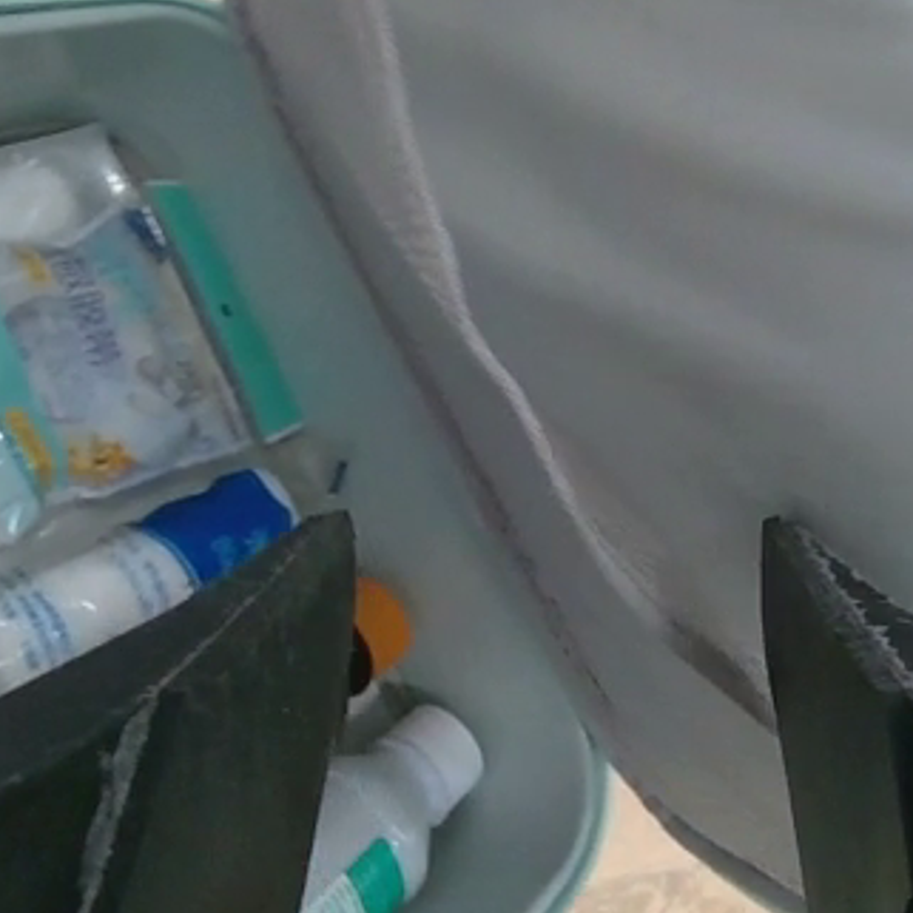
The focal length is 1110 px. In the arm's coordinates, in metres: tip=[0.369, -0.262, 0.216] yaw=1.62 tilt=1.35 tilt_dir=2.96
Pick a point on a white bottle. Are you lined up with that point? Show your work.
White bottle: at (385, 803)
Going straight down, the gripper lands at: (554, 542)
Error right in the picture ≈ 0.087 m (as if seen from straight overhead; perspective puts the point's pixel left of the landing spot)
Error up in the picture ≈ -0.028 m
Picture right, in the arm's axes = (cos(yaw), sin(yaw)) = (cos(1.62), sin(1.62)) = (-0.049, 0.999)
Picture up, in the arm's axes = (-sin(yaw), cos(yaw)) = (-0.999, -0.049)
Move = error right × picture right + error up × picture up = 0.087 × (-0.049, 0.999) + (-0.028) × (-0.999, -0.049) = (0.024, 0.088) m
New position = tip + move = (0.369, -0.262) + (0.024, 0.088) = (0.393, -0.174) m
Distance to move = √(0.024² + 0.088²) = 0.091 m
Lined up (within 0.02 m)? 0.091 ≥ 0.02, so no
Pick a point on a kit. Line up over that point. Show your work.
Kit: at (695, 223)
Going straight down, the gripper lands at: (554, 542)
Error right in the picture ≈ -0.006 m (as if seen from straight overhead; perspective puts the point's pixel right of the landing spot)
Error up in the picture ≈ 0.033 m
Picture right, in the arm's axes = (cos(yaw), sin(yaw)) = (cos(1.62), sin(1.62)) = (-0.049, 0.999)
Picture up, in the arm's axes = (-sin(yaw), cos(yaw)) = (-0.999, -0.049)
Move = error right × picture right + error up × picture up = -0.006 × (-0.049, 0.999) + 0.033 × (-0.999, -0.049) = (-0.033, -0.008) m
New position = tip + move = (0.369, -0.262) + (-0.033, -0.008) = (0.336, -0.270) m
Distance to move = √((-0.033)² + (-0.008)²) = 0.034 m
Lined up before the move (within 0.02 m)? 0.034 ≥ 0.02, so no
